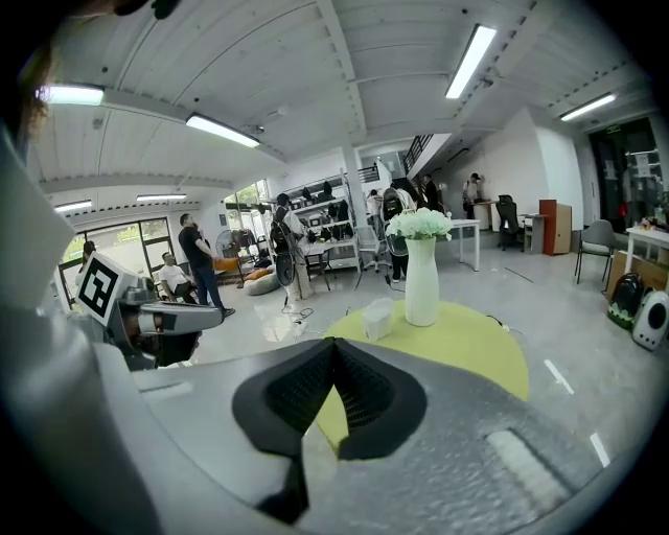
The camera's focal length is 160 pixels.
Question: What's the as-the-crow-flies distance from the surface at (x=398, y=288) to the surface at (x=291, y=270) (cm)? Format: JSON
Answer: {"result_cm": 146.4}

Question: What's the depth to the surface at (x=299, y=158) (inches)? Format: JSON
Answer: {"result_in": 123.4}

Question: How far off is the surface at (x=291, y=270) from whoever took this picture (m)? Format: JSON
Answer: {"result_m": 2.071}

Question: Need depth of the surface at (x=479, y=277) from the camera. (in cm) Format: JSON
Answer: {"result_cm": 170.5}

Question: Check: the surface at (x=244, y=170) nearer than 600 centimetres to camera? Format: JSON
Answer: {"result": true}

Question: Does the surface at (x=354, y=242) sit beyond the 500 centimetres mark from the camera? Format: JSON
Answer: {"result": false}

